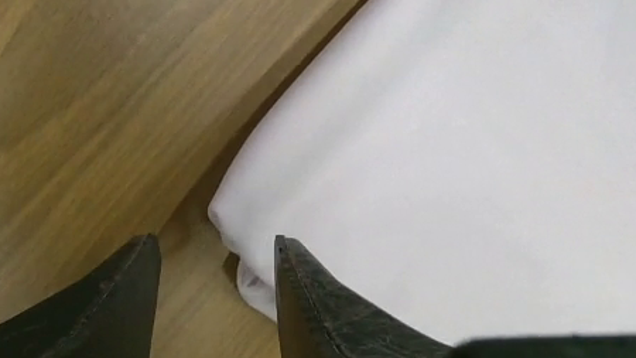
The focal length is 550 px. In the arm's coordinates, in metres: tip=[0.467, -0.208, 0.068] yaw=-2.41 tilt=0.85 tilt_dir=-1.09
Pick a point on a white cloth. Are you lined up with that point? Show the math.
White cloth: at (477, 156)
Spot straight below the gripper: (184, 223)
Offset right in the picture ~ 0.105 m
Offset up in the picture ~ 0.023 m
Picture right, in the arm's axes = (cos(yaw), sin(yaw)) = (cos(-2.41), sin(-2.41)) = (-0.744, -0.668)
Picture up, in the arm's axes = (-sin(yaw), cos(yaw)) = (0.668, -0.744)
Move = offset right * picture right + offset up * picture up = 0.105 * (-0.744, -0.668) + 0.023 * (0.668, -0.744) = (-0.063, -0.087) m
New position = tip + move = (0.467, -0.208) + (-0.063, -0.087) = (0.404, -0.295) m
Distance to move = sqrt((-0.063)**2 + (-0.087)**2) = 0.107 m
Lined up (within 0.02 m)? 0.107 >= 0.02, so no
